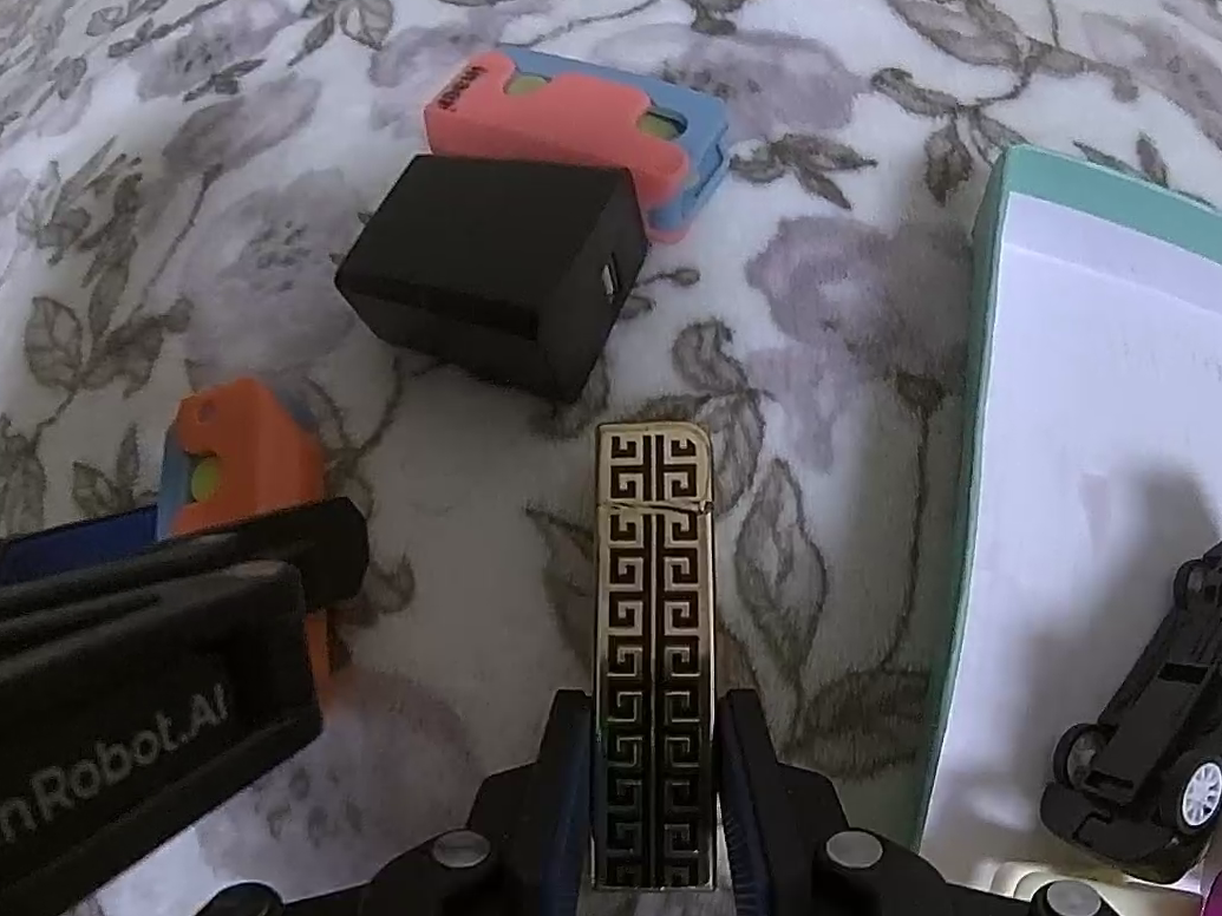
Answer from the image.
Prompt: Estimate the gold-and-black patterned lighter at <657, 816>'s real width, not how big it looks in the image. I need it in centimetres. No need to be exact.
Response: 2 cm.

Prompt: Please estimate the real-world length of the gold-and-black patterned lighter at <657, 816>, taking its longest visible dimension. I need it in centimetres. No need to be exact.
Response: 8 cm.

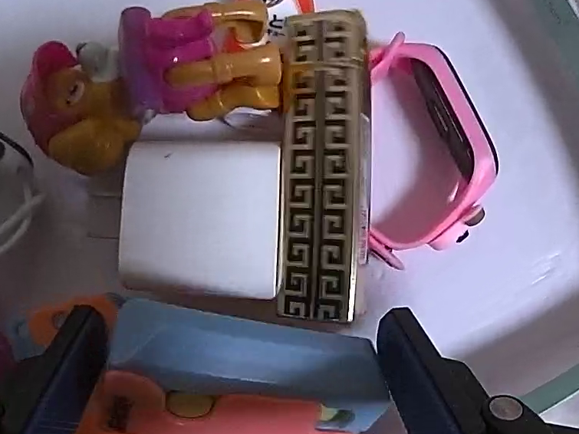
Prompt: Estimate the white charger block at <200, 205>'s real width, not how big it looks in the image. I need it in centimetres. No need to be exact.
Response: 4 cm.

